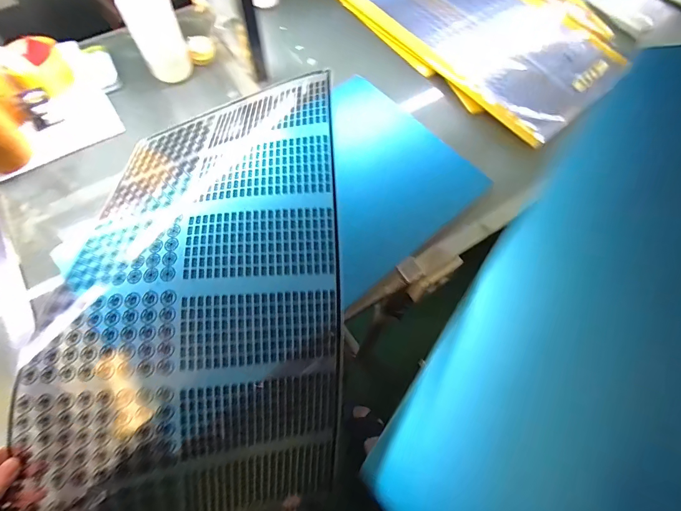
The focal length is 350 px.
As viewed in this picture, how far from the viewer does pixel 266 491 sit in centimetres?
44.6

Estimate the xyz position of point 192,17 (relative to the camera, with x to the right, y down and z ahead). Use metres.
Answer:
(-0.301, -0.483, 0.716)

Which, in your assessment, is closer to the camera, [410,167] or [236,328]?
[236,328]

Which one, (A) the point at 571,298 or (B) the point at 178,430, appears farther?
(A) the point at 571,298

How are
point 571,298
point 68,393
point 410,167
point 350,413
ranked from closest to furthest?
point 68,393, point 571,298, point 410,167, point 350,413

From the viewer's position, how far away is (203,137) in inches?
20.51

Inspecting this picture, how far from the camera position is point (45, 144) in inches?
25.54

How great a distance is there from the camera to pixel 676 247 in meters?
0.437

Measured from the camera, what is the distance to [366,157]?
667 millimetres

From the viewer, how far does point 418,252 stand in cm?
56.2

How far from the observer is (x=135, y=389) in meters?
0.375

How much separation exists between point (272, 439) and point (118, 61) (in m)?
0.730

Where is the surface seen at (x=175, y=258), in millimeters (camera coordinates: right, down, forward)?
(-192, 3, 410)

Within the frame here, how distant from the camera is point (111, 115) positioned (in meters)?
0.730

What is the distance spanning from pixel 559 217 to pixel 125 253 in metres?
0.606

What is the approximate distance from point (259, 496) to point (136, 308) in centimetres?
27.9

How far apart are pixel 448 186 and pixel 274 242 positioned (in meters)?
0.378

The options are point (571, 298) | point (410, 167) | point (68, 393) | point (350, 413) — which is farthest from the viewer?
point (350, 413)

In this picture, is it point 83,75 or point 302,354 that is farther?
point 83,75

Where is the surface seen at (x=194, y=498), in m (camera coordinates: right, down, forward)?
(-0.167, 0.277, 0.402)

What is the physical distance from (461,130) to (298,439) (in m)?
0.701

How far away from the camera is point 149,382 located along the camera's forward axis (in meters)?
0.376

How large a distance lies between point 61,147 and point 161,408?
0.583 metres
